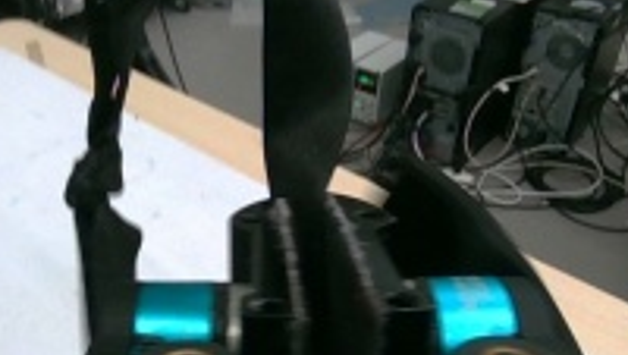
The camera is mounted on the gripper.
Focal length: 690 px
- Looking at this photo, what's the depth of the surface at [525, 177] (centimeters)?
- roughly 163.1cm
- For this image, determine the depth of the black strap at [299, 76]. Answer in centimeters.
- roughly 10.5cm
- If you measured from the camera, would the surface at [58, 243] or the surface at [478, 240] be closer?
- the surface at [478, 240]
